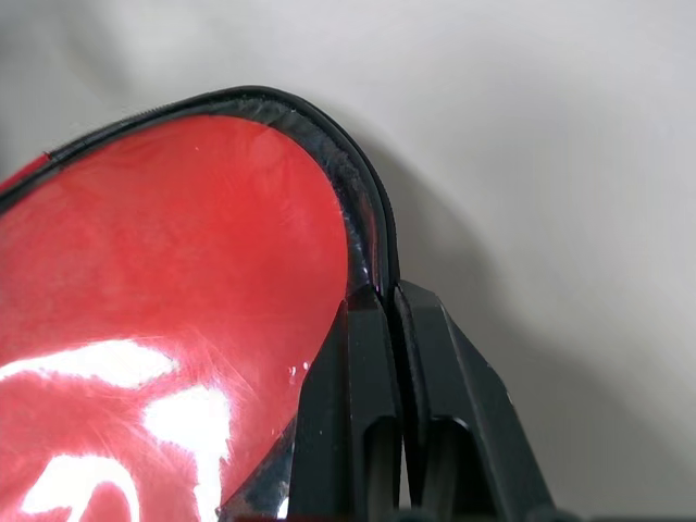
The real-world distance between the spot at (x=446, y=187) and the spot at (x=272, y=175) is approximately 6.1 cm.
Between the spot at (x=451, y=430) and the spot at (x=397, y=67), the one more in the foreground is the spot at (x=451, y=430).
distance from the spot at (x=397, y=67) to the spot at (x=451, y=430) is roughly 15.5 cm
